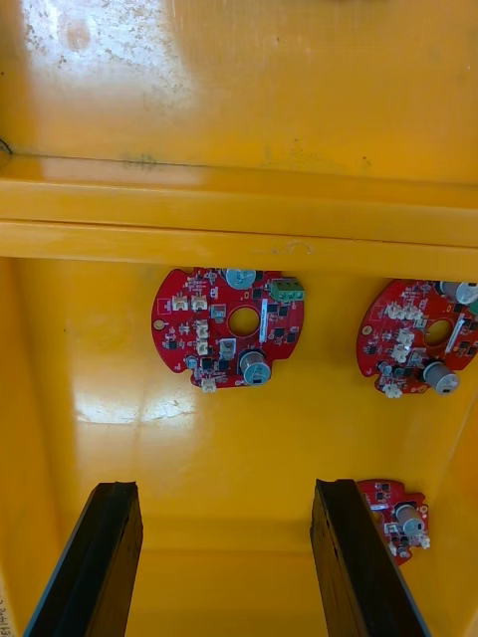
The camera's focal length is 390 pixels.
how far away is point [378, 207] from the camera in this shot
Answer:
~0.154 metres.
Range to point [353, 41]?
Answer:
~0.186 metres.
Distance, point [188, 444] to point [76, 374]?
Answer:
~0.094 metres.
